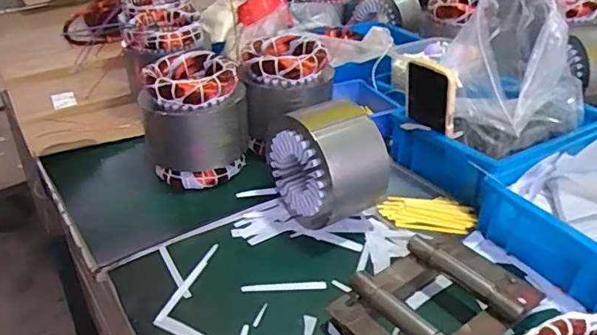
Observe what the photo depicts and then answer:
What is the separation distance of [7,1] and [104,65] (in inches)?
24.48

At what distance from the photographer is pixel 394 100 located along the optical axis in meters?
0.910

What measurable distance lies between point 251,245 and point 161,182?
18.8cm

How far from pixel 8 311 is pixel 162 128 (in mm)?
1230

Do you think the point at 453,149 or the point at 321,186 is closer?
the point at 321,186

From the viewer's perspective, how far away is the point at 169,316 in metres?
0.570

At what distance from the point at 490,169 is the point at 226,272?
0.358m

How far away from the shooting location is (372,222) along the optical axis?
0.712m

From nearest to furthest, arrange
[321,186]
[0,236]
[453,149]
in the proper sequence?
1. [321,186]
2. [453,149]
3. [0,236]

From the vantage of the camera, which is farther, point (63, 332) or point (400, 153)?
point (63, 332)

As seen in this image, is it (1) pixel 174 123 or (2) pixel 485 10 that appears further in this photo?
(2) pixel 485 10

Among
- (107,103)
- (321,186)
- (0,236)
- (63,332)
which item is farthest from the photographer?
(0,236)

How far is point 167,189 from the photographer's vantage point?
0.757m

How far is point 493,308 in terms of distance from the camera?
1.801 ft

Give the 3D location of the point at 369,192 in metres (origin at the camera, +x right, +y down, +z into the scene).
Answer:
(0.091, 0.032, 0.670)

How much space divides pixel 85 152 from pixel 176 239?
0.989 feet

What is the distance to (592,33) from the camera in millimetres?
966

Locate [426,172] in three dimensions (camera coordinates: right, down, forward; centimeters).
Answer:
(19.4, 0.7, 80.0)

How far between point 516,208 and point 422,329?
22.1 centimetres

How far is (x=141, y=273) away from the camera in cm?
63.6

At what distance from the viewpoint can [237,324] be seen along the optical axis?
1.848ft

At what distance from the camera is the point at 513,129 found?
0.697 metres

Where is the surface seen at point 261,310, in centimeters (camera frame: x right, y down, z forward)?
(-4.2, 15.9, 58.1)
